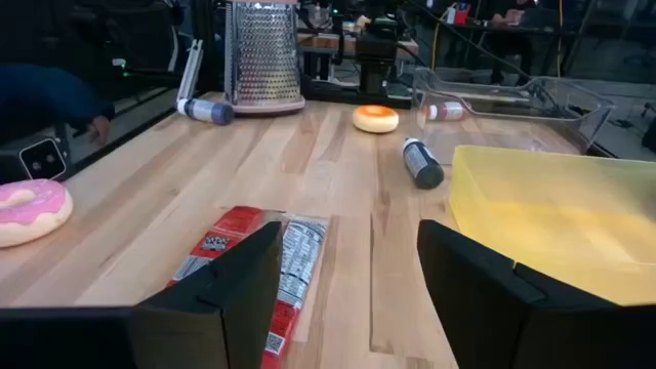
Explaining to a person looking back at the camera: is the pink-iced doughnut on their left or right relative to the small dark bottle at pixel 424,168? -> right
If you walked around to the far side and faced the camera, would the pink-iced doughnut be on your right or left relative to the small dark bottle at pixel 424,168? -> right
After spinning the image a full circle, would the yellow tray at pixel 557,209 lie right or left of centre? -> right
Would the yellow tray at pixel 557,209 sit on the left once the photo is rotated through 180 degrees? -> yes
